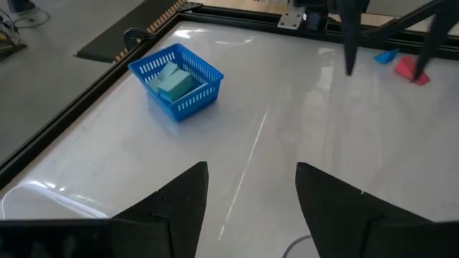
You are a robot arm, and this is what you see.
For alignment with the gripper, which side of the frame should the teal block at 171,68 be shifted toward? -> Right.
What is the camera-frame offset (left/right, up/down, forward/back) of the blue bin at 147,67 relative to the teal block at 171,68? -> 0.046 meters to the left, 0.002 meters up and 0.004 meters back.
